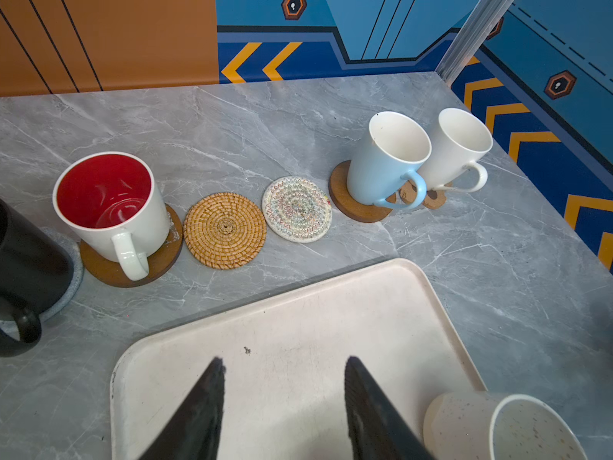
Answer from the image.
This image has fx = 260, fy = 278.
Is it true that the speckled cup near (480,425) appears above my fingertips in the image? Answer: No.
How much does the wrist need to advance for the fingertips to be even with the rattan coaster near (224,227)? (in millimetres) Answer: 247 mm.
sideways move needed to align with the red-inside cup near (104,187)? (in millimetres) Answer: Left by 191 mm.
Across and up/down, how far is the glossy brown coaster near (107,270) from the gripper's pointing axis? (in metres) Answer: Left by 0.195 m / down by 0.083 m.
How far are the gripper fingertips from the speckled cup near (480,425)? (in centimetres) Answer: 22.4 cm.
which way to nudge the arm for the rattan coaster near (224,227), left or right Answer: Left.
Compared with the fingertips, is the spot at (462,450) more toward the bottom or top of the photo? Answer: Bottom.
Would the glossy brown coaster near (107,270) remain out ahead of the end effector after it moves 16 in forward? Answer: No.
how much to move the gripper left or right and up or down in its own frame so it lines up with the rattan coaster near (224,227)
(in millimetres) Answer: Left by 78 mm / down by 69 mm.
